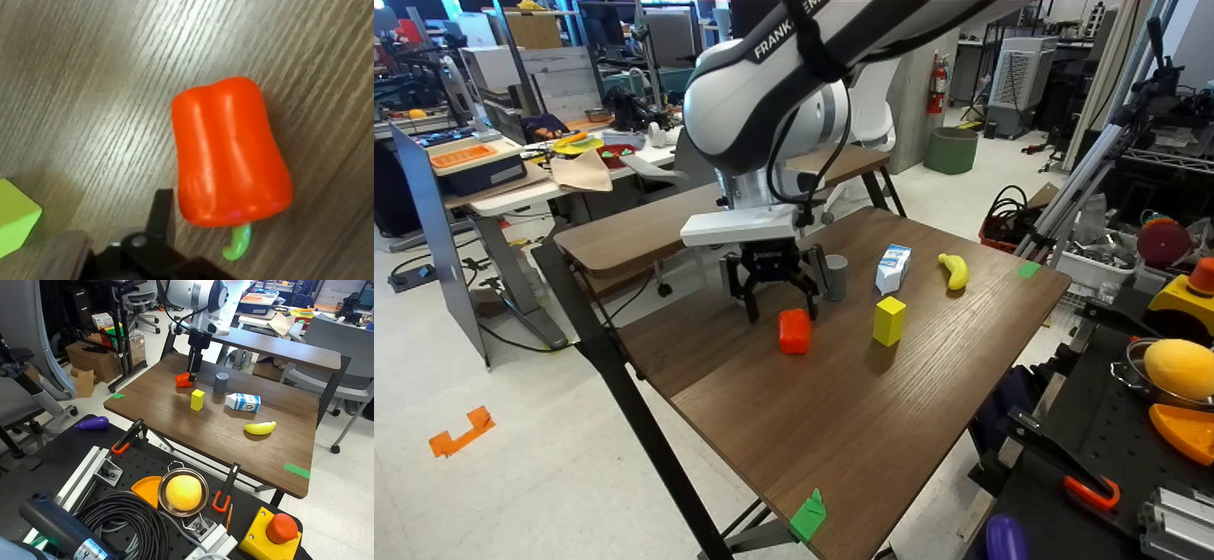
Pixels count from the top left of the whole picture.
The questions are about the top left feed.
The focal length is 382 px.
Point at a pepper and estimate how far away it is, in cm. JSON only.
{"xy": [232, 155], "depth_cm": 14.8}
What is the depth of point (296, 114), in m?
0.175
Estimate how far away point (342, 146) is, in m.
0.173
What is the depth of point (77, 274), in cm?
9.9
